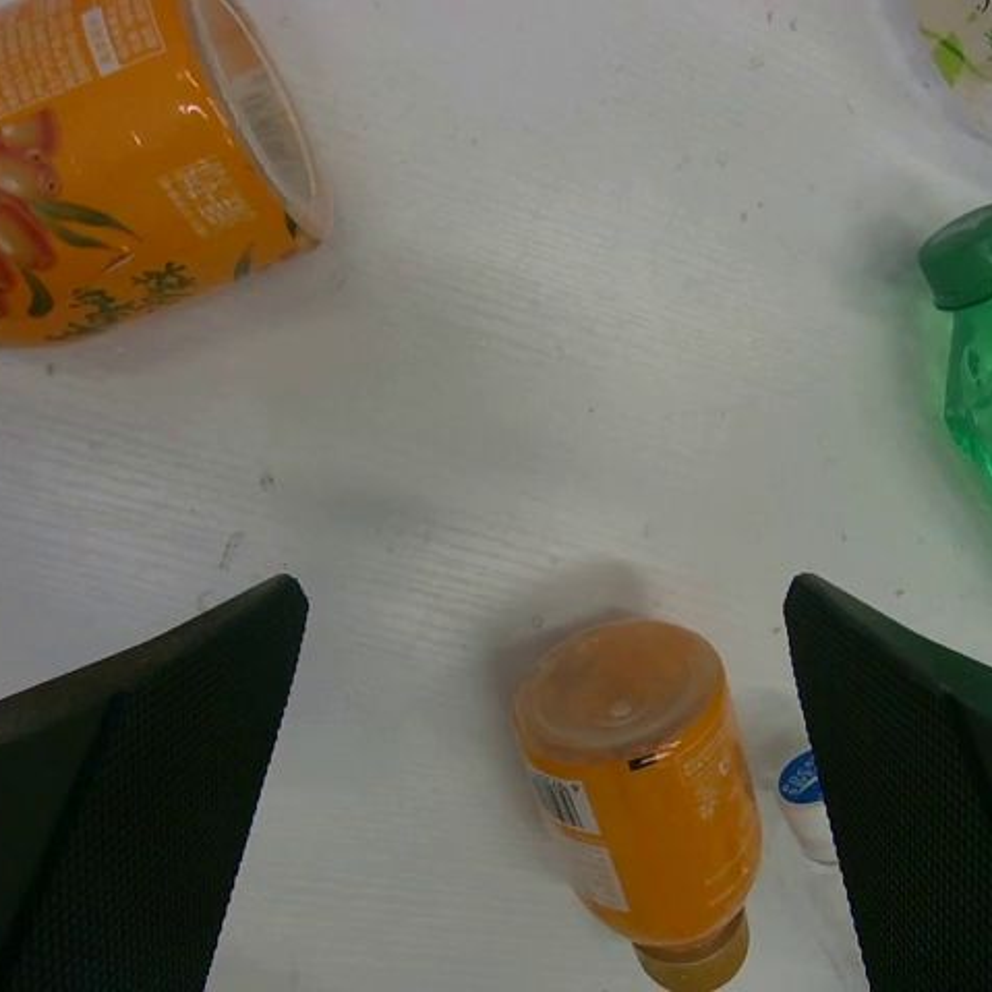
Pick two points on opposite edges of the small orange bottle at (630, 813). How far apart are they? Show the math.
Actual span ≈ 5.7 cm
Opposite edges: (556, 832), (753, 783)
Span in pixels = √((753 − 556)² + (832 − 783)²) = 203 px
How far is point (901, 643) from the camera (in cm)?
10.8
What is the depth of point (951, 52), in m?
0.238
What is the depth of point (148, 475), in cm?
22.0
